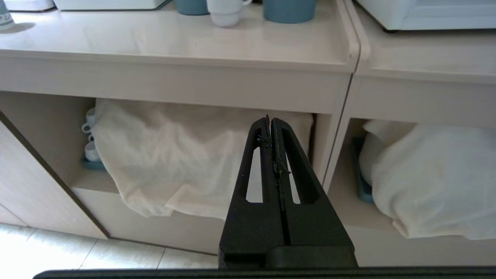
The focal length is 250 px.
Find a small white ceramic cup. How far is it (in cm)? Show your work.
Location: (88, 125)
Edges: (85, 133), (94, 107)
Span in the image = sqrt((94 - 85)^2 + (133 - 107)^2) = 28 px
Real span ≈ 10.2 cm
Depth = focal length * real span / span in the image = 250 * 10.2 / 28 = 91.1 cm
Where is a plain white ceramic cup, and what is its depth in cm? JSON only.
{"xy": [228, 18], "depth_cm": 51.9}
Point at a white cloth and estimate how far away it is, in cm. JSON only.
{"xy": [171, 144], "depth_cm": 75.4}
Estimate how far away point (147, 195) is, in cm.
81.7
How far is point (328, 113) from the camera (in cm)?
47.5
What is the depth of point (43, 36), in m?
0.534
